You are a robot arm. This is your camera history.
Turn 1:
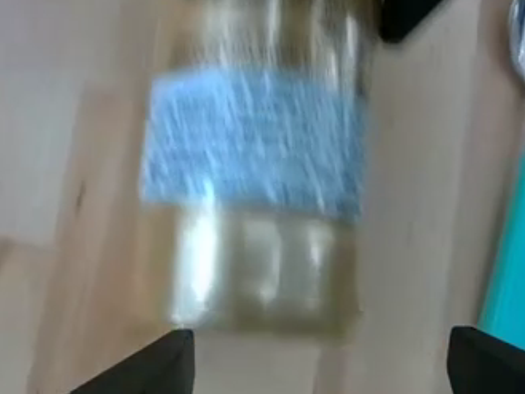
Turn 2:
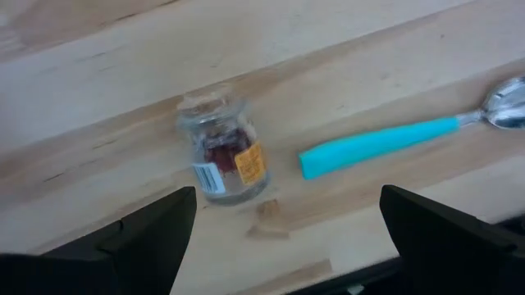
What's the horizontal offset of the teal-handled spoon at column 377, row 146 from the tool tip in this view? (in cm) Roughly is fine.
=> right by 6 centimeters
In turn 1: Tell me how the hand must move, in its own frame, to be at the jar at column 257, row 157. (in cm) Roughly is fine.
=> left by 1 centimeter; up by 4 centimeters; forward by 1 centimeter
